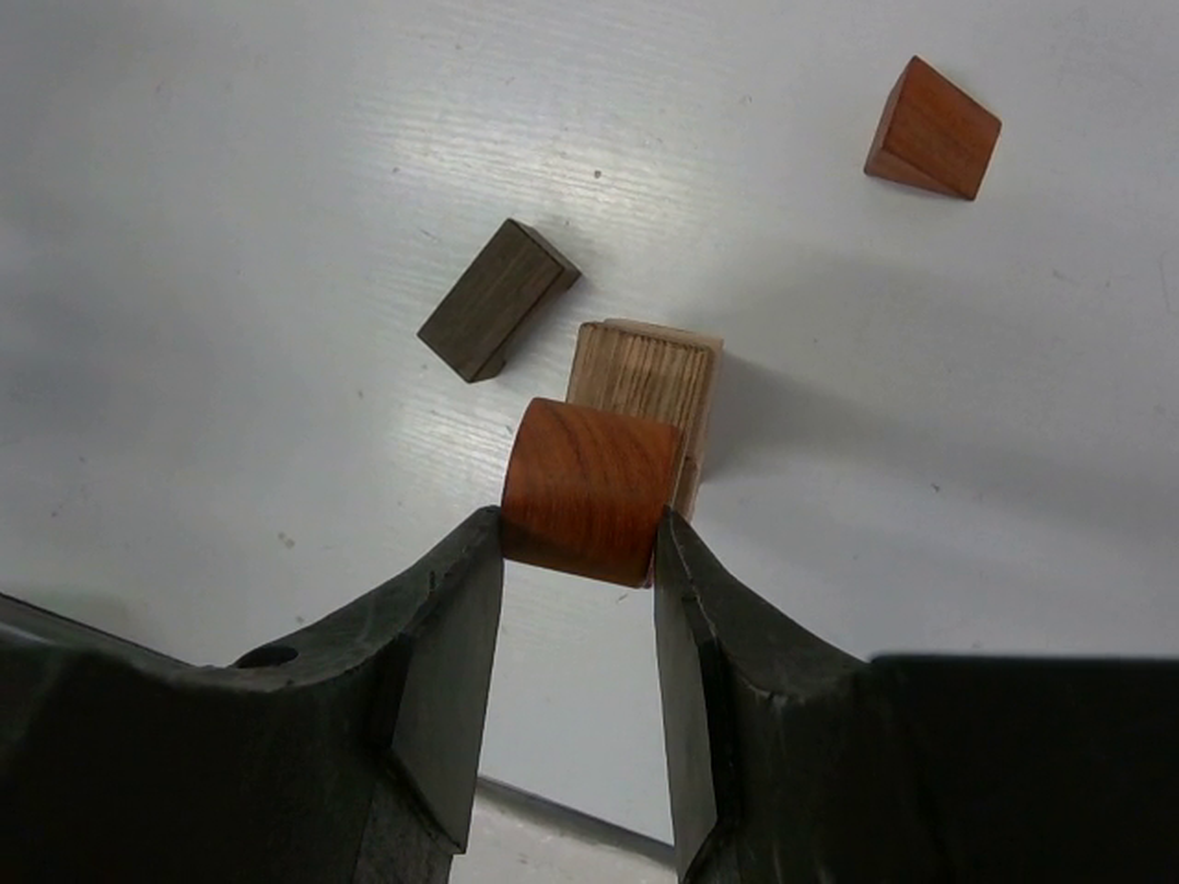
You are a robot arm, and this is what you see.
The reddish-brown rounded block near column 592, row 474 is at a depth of six inches.
